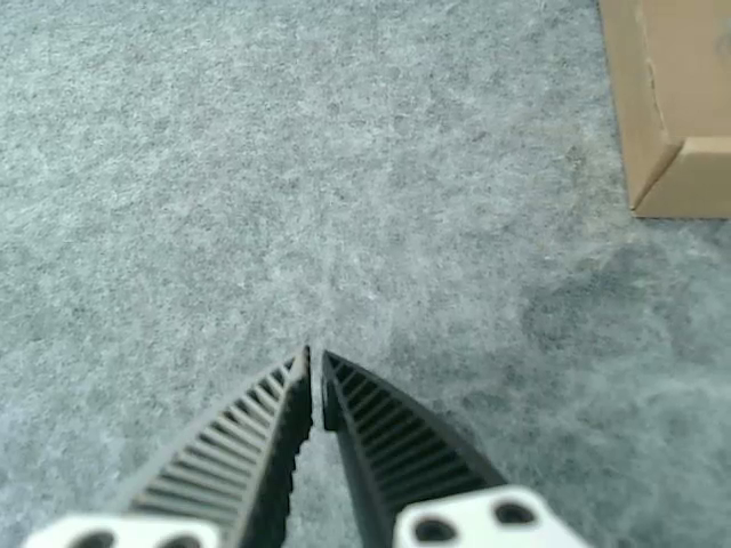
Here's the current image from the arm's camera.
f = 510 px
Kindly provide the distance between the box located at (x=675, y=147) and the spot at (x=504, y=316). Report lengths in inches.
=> Looks like 3 in.
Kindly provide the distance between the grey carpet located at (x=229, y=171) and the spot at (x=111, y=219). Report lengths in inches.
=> Looks like 2 in.
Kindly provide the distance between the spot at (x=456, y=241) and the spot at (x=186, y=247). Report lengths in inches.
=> Looks like 4 in.
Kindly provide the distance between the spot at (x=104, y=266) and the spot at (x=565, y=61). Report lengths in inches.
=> Looks like 7 in.
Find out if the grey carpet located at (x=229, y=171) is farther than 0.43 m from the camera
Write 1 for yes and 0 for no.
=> 0
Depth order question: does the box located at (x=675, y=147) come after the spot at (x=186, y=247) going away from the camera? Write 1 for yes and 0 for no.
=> 0
